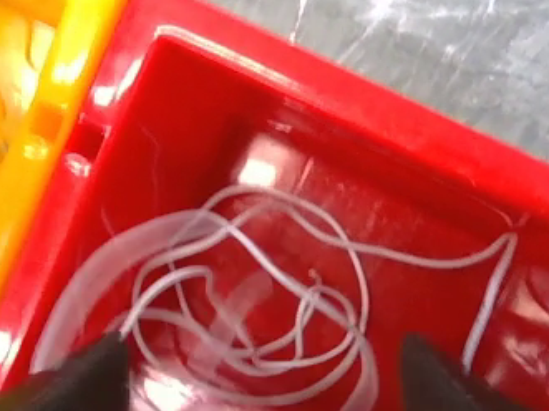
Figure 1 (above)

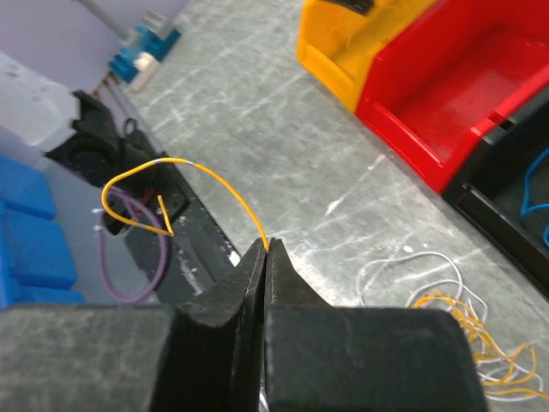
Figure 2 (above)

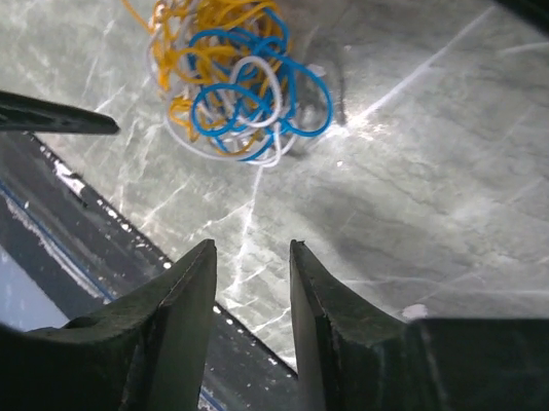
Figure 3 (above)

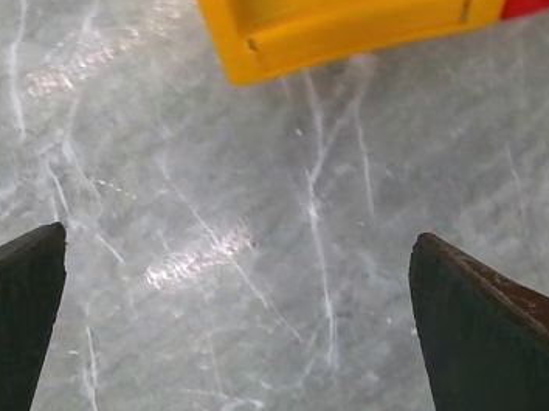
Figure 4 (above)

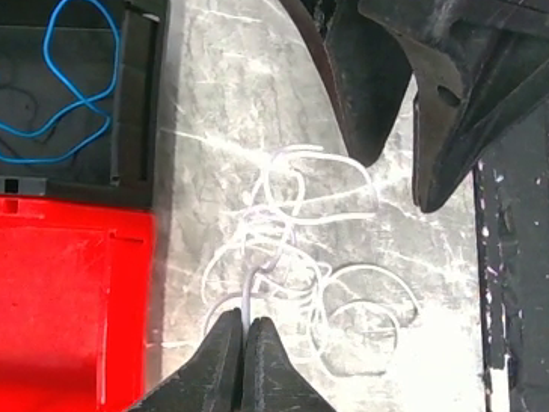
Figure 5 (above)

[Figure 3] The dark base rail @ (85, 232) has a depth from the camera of 26.9 centimeters.
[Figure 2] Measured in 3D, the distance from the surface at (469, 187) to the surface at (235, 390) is 25.3 centimeters.
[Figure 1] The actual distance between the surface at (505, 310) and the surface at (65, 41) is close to 13.2 centimeters.
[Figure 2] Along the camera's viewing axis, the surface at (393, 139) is 31.0 centimeters out.
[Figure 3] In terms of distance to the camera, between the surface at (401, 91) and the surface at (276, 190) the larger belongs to the surface at (276, 190).
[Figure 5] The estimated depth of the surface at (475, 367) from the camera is 34.0 centimeters.
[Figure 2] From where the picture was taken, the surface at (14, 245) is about 45.9 centimeters away.
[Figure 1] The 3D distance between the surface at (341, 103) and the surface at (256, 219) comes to 8.3 centimeters.
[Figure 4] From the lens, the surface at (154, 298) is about 32.2 centimeters away.
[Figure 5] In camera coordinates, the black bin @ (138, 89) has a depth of 32.5 centimeters.
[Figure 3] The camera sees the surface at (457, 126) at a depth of 13.9 centimeters.
